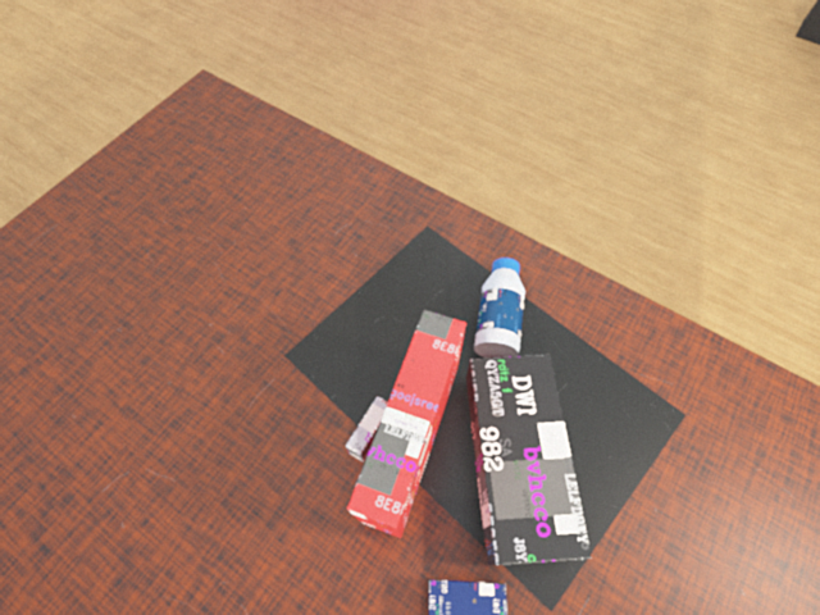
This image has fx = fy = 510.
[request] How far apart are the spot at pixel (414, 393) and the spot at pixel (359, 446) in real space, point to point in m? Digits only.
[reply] 0.103
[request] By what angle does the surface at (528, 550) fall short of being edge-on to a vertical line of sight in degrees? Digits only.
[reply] 90
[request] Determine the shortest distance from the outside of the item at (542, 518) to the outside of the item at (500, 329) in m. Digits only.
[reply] 0.013
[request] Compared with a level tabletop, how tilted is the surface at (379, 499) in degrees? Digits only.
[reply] 0
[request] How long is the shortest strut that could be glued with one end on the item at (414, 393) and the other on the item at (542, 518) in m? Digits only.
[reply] 0.011
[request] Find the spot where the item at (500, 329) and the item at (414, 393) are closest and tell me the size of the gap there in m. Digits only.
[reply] 0.025
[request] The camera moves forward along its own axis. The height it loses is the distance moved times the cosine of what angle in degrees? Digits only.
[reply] 27
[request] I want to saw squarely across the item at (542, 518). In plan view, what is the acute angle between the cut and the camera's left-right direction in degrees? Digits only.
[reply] 2
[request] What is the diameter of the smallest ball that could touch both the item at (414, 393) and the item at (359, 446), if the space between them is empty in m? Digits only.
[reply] 0.009
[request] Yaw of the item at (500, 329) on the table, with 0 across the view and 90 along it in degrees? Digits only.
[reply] 80
